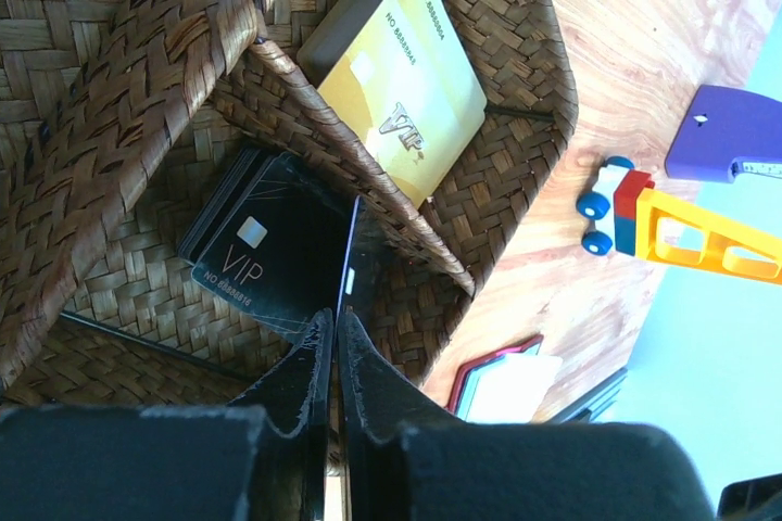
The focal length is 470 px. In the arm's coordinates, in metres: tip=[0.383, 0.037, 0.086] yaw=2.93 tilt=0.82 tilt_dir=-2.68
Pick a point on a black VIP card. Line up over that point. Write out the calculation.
Black VIP card: at (268, 265)
Going straight down, the gripper lands at: (258, 272)
Gap right in the image: about 0.005 m
Gap up in the image: about 0.002 m
Image right, in the arm's axes = (cos(yaw), sin(yaw)) = (cos(2.93), sin(2.93)) = (-0.978, 0.210)
Image up, in the arm's axes = (-sin(yaw), cos(yaw)) = (-0.210, -0.978)
Move = gap right * image right + gap up * image up = 0.005 * (-0.978, 0.210) + 0.002 * (-0.210, -0.978) = (-0.005, -0.001) m
New position = tip + move = (0.383, 0.037) + (-0.005, -0.001) = (0.378, 0.036) m
Length of the move = sqrt((-0.005)^2 + (-0.001)^2) = 0.005 m
Already lined up (within 0.02 m)? 0.005 < 0.02, so yes
